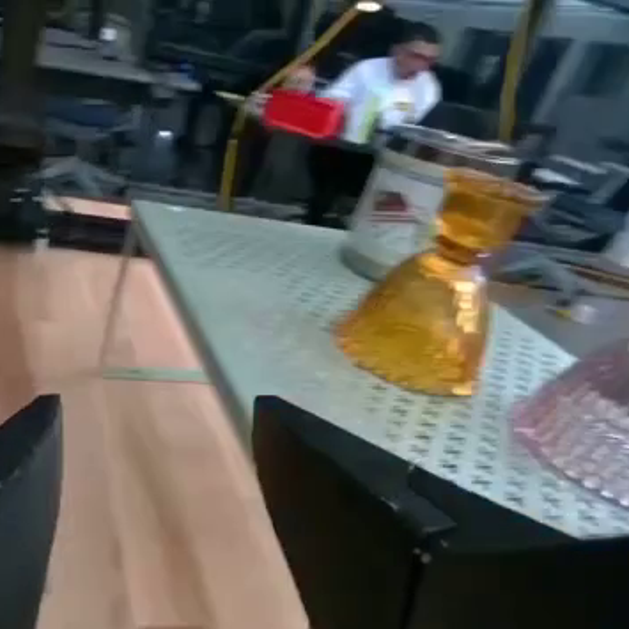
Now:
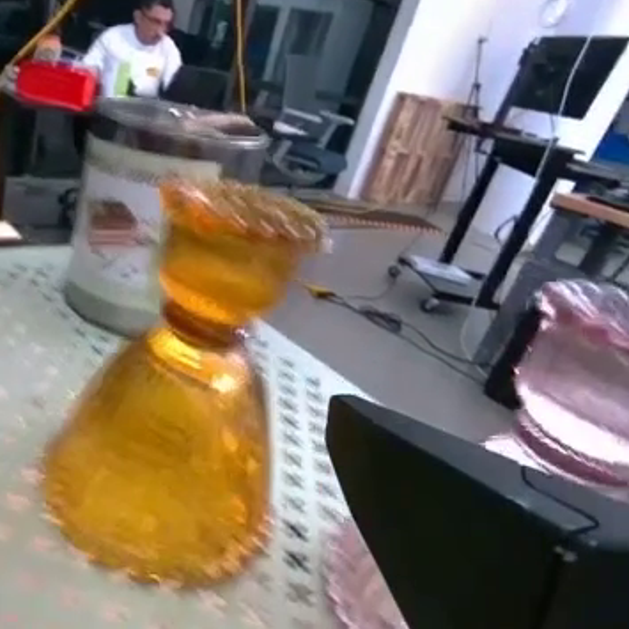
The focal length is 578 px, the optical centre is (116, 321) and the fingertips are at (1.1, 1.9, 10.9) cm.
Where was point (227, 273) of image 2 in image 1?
[479, 223]
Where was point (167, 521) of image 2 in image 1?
[413, 360]
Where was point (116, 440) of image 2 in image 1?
[390, 312]
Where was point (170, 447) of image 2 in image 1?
[424, 317]
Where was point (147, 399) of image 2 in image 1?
[415, 290]
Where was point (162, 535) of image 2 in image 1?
[408, 366]
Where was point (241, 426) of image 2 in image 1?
[472, 311]
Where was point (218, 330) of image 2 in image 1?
[467, 253]
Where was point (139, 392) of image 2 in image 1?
[410, 286]
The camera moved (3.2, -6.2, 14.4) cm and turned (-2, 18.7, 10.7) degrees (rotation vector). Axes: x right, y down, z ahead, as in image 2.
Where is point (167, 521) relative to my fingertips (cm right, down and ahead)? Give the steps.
Match in image 1: (413, 360)
Lens distortion: small
Corrected for the turn = (413, 360) rotated by (2, -18.7, -10.7) degrees = (203, 303)
Parallax in y = 303 - 521 = -218 px
Pixels from centre = 303 - 321 = -18 px
Depth = (focal length * move down - pixels from centre * move ahead) / parallax = (578 * (-6.2) - (-18) * 14.4) / (-218) = (-3583.6 - (-259.2)) / (-218) = -3324.4 / (-218) = 15.2 cm
Right of the camera = (x - centre x) * depth / focal length = (167 - 116) * 15.2 / 578 = 1.3 cm
Down from the camera = (y - centre y) * depth / focal length = (521 - 321) * 15.2 / 578 = 5.3 cm
From the fingertips = (right, down, depth) - fingertips = (1.3, 5.3, 15.2) - (1.1, 1.9, 10.9) = (0.2, 3.4, 4.3) cm
Is that point where the fingertips would close? no
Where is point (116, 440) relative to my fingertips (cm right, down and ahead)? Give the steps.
Match in image 1: (390, 312)
Lens distortion: small
Corrected for the turn = (390, 312) rotated by (2, -18.7, -10.7) degrees = (177, 264)
Parallax in y = 264 - 440 = -176 px
Pixels from centre = 264 - 321 = -57 px
Depth = (focal length * move down - pixels from centre * move ahead) / parallax = (578 * (-6.2) - (-57) * 14.4) / (-176) = (-3583.6 - (-820.8)) / (-176) = -2762.8 / (-176) = 15.7 cm
Right of the camera = (x - centre x) * depth / focal length = (116 - 116) * 15.7 / 578 = 0.0 cm
Down from the camera = (y - centre y) * depth / focal length = (440 - 321) * 15.7 / 578 = 3.2 cm
From the fingertips = (right, down, depth) - fingertips = (0.0, 3.2, 15.7) - (1.1, 1.9, 10.9) = (-1.1, 1.3, 4.8) cm
Is that point where the fingertips would close? no
